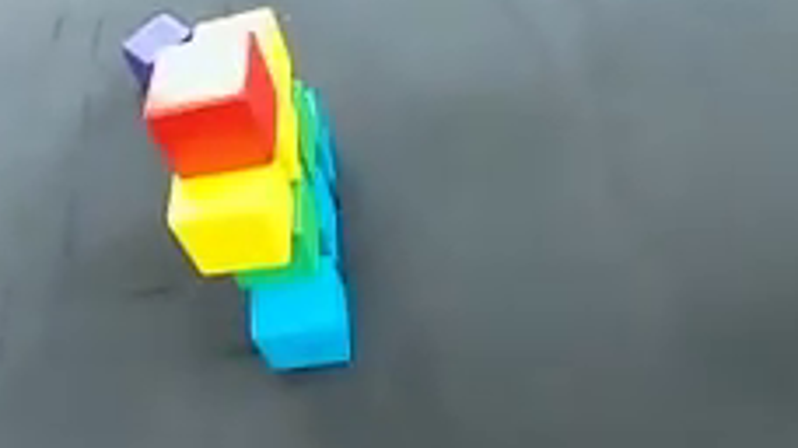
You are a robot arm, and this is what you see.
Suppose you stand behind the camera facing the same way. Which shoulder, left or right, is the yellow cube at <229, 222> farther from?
right
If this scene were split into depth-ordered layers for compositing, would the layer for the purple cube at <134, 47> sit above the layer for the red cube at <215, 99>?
no
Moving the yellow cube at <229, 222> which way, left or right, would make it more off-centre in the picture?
left
